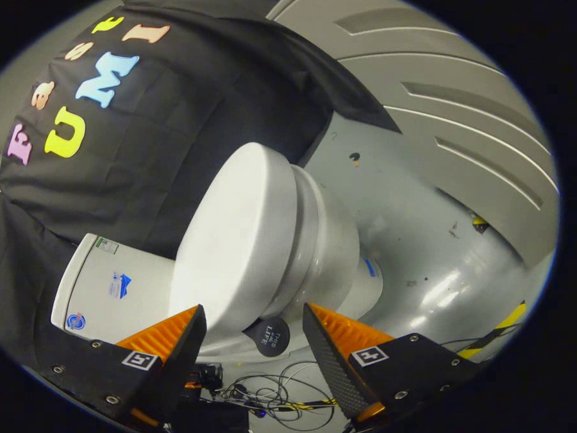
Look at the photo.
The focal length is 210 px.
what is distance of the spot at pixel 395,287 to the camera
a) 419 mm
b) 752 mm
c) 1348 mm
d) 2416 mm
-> a) 419 mm
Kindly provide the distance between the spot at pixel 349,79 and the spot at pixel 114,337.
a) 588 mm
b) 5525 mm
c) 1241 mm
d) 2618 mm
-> c) 1241 mm
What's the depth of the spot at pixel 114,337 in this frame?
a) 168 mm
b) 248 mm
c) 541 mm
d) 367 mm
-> b) 248 mm
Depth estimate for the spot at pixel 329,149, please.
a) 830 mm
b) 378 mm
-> a) 830 mm
